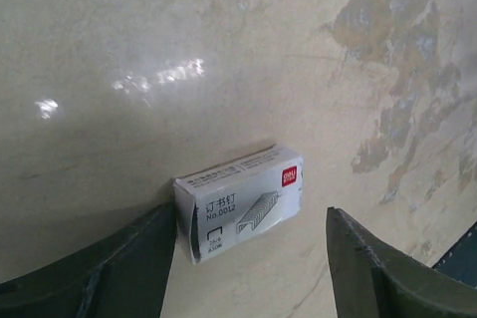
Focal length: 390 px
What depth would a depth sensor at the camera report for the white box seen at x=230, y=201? 15 cm
